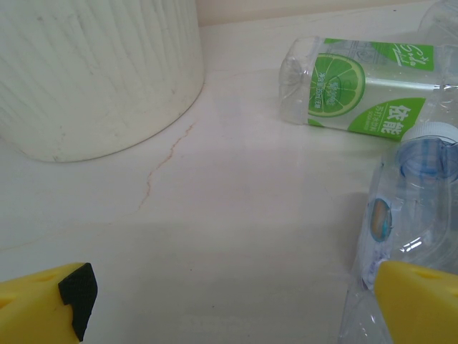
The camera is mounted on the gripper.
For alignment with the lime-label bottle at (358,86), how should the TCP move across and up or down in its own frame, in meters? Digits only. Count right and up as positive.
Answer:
[0.083, 0.043]
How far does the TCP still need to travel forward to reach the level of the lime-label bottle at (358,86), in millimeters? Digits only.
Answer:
122
